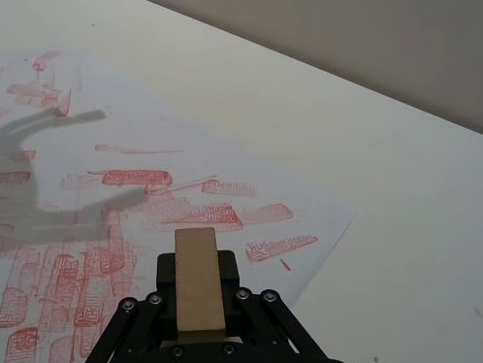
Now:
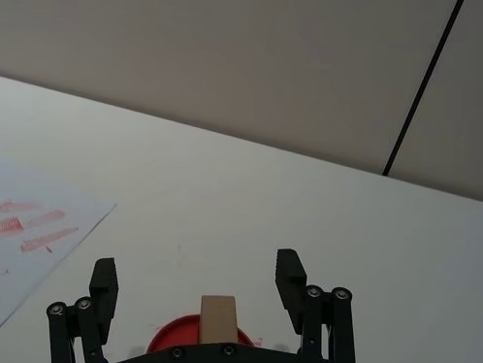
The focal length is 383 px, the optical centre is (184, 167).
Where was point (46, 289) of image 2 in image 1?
hidden
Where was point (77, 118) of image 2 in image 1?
[274, 76]
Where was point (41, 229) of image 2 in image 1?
[265, 230]
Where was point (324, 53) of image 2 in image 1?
out of view
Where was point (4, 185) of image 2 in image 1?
[204, 154]
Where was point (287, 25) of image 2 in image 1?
out of view
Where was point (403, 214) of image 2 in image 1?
out of view
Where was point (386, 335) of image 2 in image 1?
out of view
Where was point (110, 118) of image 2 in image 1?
[317, 82]
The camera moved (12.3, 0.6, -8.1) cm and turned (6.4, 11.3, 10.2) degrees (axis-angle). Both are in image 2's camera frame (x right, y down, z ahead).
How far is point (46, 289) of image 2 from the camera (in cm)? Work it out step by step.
Same point in image 1: hidden, so can't triangulate
Depth: about 25.3 cm
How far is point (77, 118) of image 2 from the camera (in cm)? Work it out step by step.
Same point in image 1: (274, 76)
Lens distortion: small
Corrected for the turn = (274, 76) rotated by (-6.4, -11.3, -10.2) degrees = (183, 114)
Shift in x = 183 - 77 = 106 px
Pixels from centre = 183 - 184 = -1 px
Depth = (focal length * move right - pixels from centre * move ahead) / shift = (383 * 12.3 - (-1) * (-8.1)) / 106 = (4710.9 - 8.1) / 106 = 4702.8 / 106 = 44.4 cm
